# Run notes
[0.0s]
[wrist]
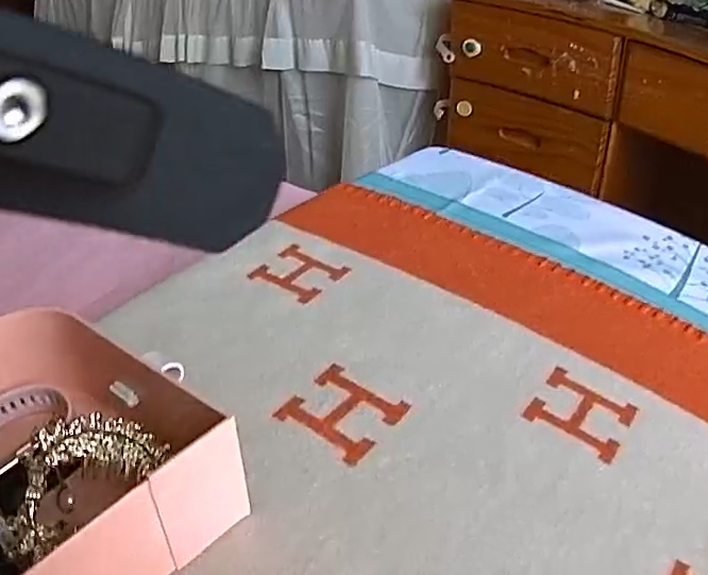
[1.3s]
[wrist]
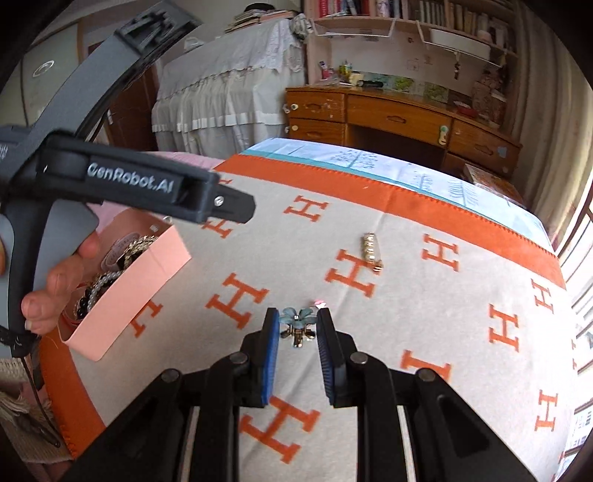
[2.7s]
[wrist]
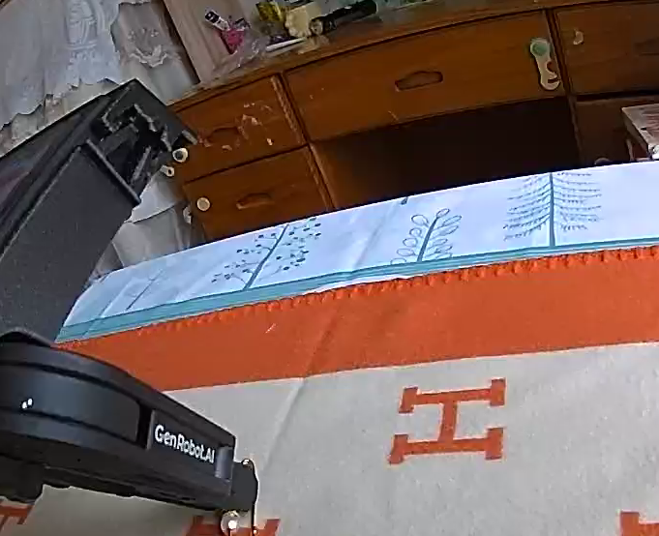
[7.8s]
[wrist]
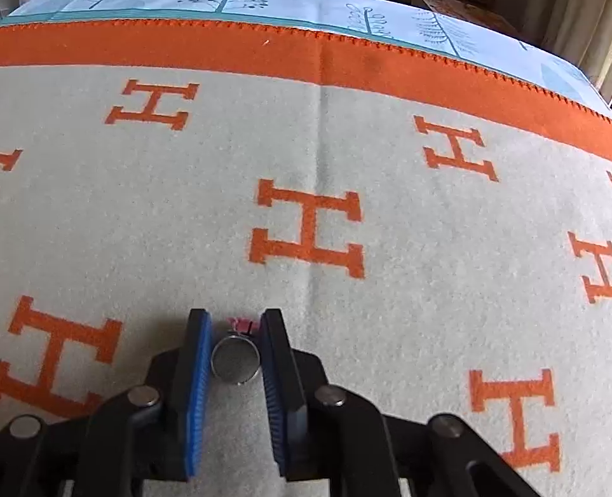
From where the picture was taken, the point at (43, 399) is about 10.2 centimeters away.
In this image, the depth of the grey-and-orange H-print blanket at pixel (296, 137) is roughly 19.0 centimeters.
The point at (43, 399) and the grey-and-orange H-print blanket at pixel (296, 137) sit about 16.2 centimeters from each other.
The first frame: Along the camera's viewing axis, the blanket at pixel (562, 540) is 21.9 centimeters out.
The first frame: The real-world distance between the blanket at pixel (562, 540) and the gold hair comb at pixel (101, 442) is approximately 17.9 centimeters.
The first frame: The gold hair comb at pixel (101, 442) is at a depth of 23.1 centimeters.
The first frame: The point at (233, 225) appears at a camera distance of 7.7 centimeters.
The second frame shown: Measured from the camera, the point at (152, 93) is 200.5 centimeters away.
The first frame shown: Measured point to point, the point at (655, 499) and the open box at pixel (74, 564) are 21.9 centimeters apart.
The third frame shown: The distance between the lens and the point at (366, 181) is 128.4 centimeters.
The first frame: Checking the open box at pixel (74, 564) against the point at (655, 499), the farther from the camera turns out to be the point at (655, 499).
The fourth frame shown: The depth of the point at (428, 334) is 14.1 centimeters.
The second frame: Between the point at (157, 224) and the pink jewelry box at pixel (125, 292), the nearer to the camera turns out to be the pink jewelry box at pixel (125, 292).
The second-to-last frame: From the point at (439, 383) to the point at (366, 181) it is 106.0 centimeters.
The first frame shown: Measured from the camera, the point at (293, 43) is 131.7 centimeters away.
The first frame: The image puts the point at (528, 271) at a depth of 37.8 centimeters.
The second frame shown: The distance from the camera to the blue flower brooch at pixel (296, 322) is 12.6 centimeters.
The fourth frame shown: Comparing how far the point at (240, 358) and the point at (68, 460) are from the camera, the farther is the point at (240, 358).
